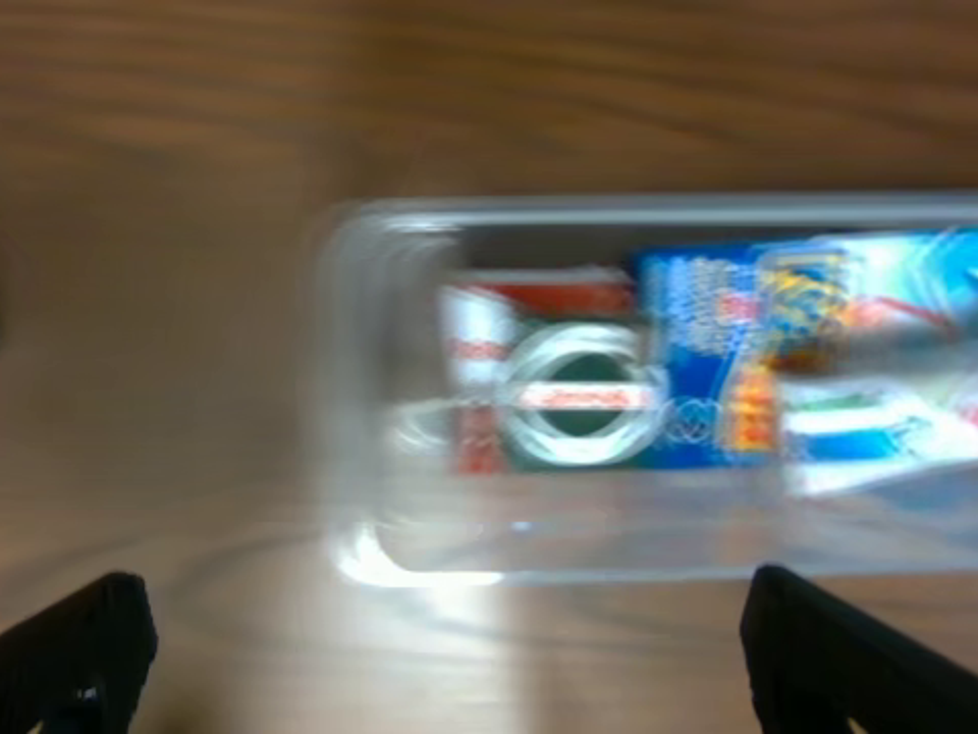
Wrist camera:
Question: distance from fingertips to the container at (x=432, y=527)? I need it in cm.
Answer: 24.4 cm

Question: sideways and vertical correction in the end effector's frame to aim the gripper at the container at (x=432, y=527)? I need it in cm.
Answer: 0.1 cm to the right / 14.7 cm down

